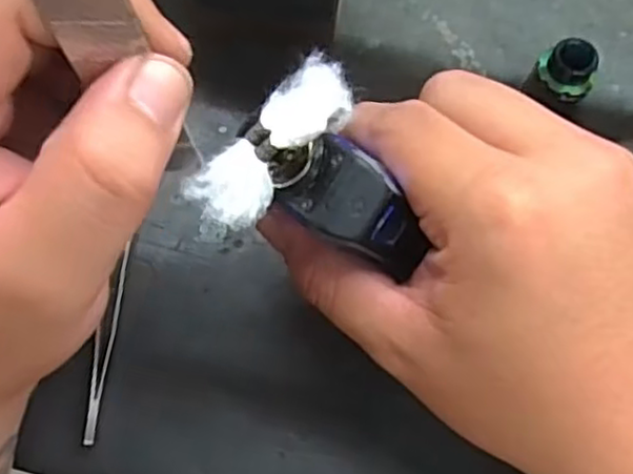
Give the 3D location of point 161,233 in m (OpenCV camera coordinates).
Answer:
(-0.063, -0.001, 0.295)

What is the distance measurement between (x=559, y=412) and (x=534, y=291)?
3.9 centimetres

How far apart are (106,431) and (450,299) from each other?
0.143 m

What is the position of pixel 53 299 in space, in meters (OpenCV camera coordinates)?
(-0.059, 0.014, 0.160)

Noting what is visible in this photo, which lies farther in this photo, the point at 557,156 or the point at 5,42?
the point at 557,156

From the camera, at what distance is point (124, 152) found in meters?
0.150

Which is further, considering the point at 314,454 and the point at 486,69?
the point at 486,69

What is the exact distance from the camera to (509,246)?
0.192m

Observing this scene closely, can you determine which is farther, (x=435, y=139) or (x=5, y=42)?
(x=435, y=139)

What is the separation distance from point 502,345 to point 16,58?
5.56 inches

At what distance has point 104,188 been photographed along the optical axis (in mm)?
148

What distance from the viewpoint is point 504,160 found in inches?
7.88

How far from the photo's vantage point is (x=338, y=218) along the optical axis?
0.678 ft

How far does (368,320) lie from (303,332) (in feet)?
0.203

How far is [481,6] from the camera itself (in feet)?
1.097

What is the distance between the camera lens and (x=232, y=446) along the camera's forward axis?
0.274 metres

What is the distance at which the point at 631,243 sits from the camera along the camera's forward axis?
0.203 m

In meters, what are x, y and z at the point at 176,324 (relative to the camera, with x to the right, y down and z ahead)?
(-0.054, 0.034, 0.282)

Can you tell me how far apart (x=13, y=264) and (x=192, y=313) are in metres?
0.134

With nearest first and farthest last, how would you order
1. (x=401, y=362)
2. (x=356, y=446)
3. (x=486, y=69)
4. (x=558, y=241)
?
(x=558, y=241) → (x=401, y=362) → (x=356, y=446) → (x=486, y=69)

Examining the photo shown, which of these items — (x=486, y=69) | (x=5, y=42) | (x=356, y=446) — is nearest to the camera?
(x=5, y=42)

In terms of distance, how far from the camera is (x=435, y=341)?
0.212m
